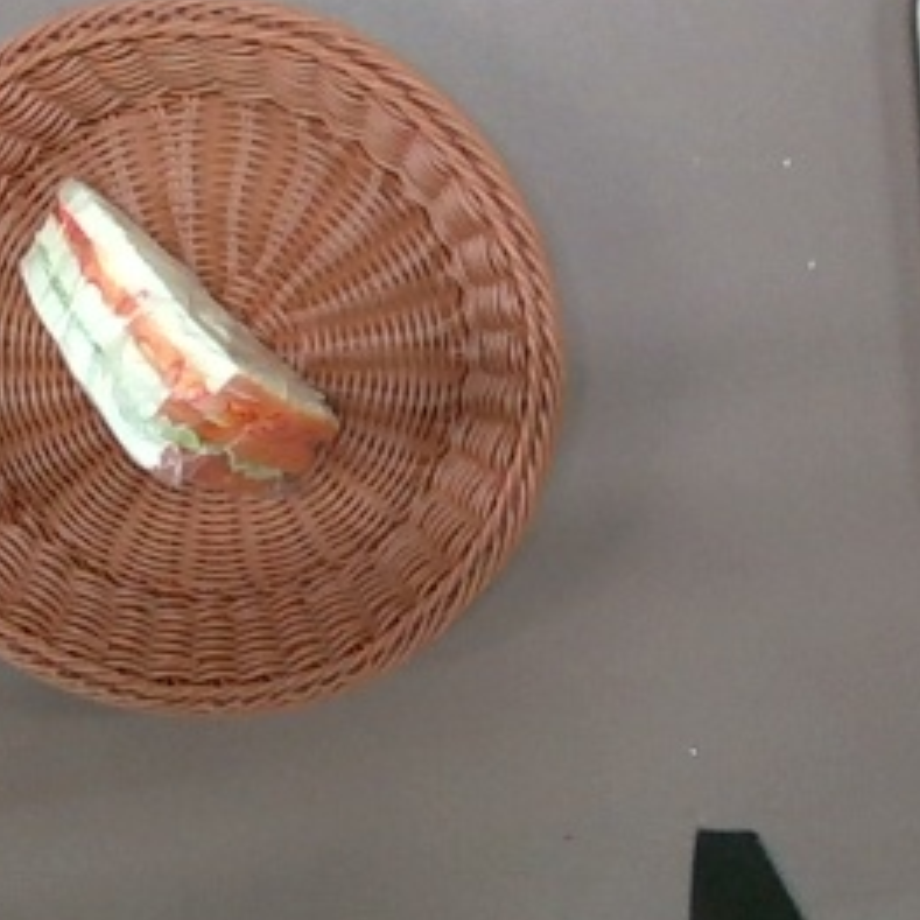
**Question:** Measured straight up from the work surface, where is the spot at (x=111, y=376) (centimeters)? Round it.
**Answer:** It's 10 centimetres up.

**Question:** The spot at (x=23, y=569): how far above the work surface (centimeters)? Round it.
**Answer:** Its height is 3 centimetres.

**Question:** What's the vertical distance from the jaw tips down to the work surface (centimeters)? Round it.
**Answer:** The tips are 44 centimetres up.

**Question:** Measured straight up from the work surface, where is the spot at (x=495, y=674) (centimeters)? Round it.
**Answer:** Its height is 0 centimetres.

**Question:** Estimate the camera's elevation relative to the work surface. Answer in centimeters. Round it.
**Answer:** It's 59 centimetres up.

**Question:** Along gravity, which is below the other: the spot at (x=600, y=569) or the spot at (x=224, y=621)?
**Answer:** It's the spot at (x=600, y=569).

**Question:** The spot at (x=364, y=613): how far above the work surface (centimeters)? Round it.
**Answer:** Its height is 4 centimetres.

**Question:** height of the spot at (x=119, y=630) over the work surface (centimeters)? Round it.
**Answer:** Its height is 4 centimetres.

